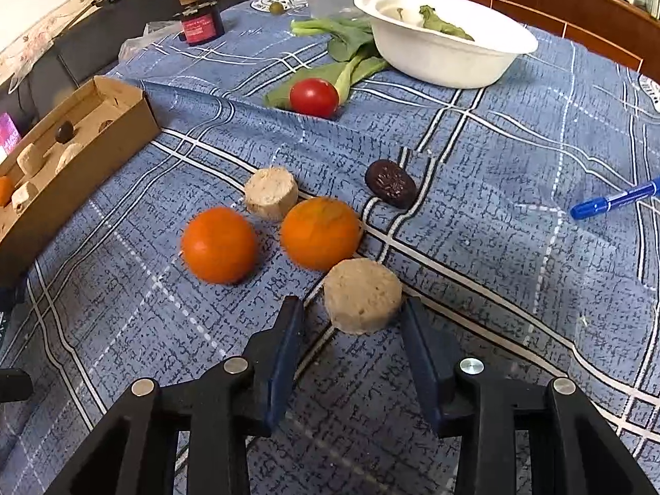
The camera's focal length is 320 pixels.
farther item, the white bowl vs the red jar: The red jar.
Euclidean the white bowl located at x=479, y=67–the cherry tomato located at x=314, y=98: 4.6 in.
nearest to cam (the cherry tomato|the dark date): The dark date.
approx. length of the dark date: 1.1 in.
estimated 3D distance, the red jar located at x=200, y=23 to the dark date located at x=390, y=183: 15.2 in.
